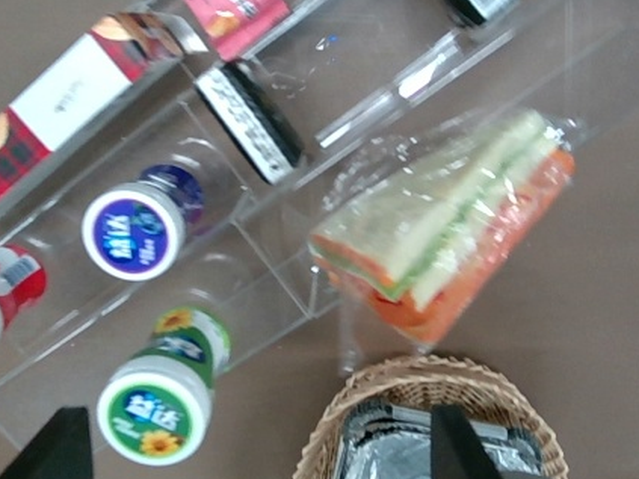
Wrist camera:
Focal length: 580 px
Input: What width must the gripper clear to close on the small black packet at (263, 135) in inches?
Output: 1.3 inches
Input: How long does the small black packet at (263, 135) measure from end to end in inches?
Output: 2.9 inches
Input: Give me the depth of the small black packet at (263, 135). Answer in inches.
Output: 13.3 inches
